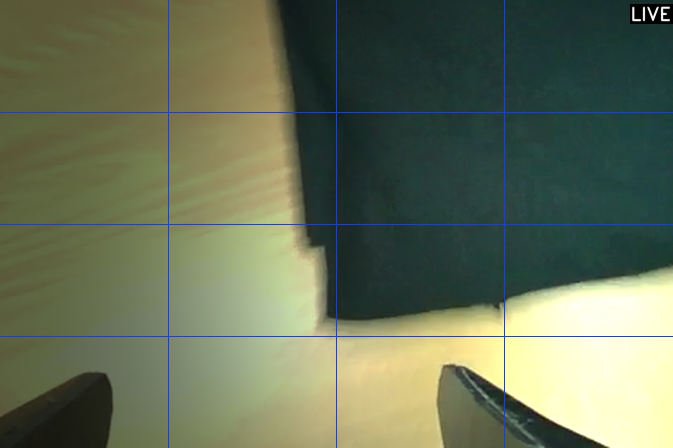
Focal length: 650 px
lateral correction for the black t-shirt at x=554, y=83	Right 110 millimeters
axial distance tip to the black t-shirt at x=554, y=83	150 millimeters
